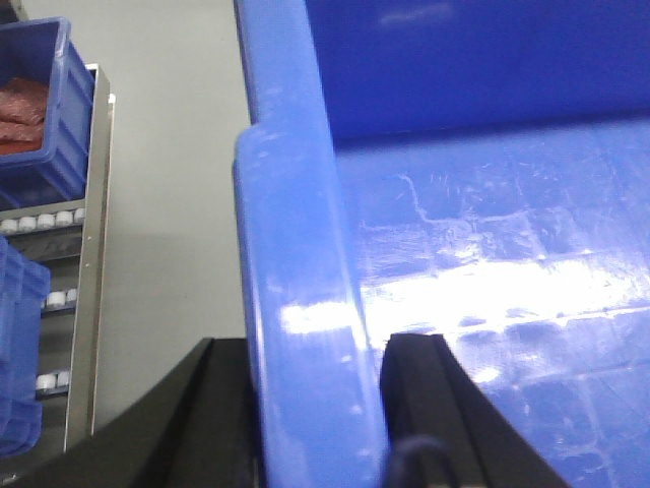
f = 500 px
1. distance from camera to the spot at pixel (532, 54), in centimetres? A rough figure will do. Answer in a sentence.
In camera coordinates, the spot at pixel (532, 54) has a depth of 27 cm.
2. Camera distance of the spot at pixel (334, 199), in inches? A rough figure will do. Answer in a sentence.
The estimated depth of the spot at pixel (334, 199) from the camera is 4 in.
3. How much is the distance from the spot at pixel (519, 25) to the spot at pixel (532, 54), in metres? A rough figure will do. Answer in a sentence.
Between the spot at pixel (519, 25) and the spot at pixel (532, 54), the distance is 0.02 m.
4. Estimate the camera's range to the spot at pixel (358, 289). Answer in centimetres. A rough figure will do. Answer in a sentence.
The camera is separated from the spot at pixel (358, 289) by 10 cm.
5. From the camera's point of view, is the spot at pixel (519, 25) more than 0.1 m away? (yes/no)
Yes.
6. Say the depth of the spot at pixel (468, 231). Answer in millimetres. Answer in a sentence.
The spot at pixel (468, 231) has a depth from the camera of 284 mm.
